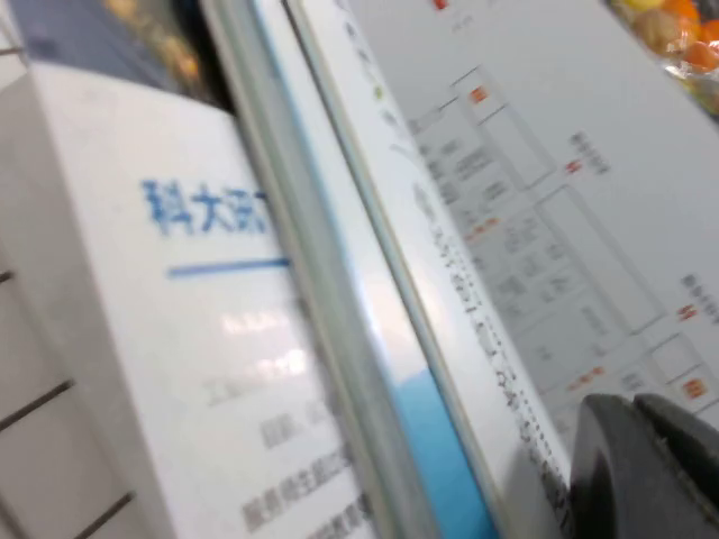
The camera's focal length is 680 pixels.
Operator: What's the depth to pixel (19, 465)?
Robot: 0.21 meters from the camera.
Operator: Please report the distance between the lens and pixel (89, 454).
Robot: 0.21 meters, roughly.
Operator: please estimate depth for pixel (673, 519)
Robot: Somewhere near 0.08 meters.
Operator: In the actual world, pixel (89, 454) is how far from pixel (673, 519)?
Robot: They're about 0.18 meters apart.
